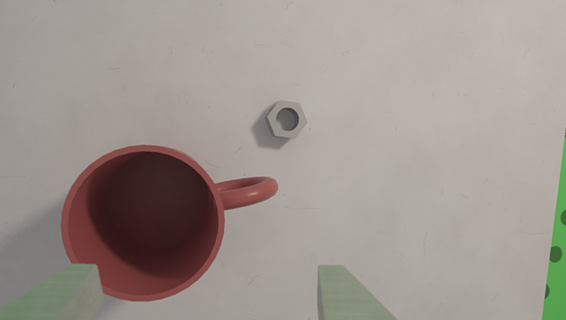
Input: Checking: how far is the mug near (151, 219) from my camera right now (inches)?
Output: 12.6
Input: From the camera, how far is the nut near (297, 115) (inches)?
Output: 13.1
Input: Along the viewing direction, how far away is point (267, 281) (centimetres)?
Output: 34.1
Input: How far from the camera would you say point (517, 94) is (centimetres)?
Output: 38.1
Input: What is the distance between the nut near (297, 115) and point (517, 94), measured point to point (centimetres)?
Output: 19.1
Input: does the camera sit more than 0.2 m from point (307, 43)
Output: Yep.
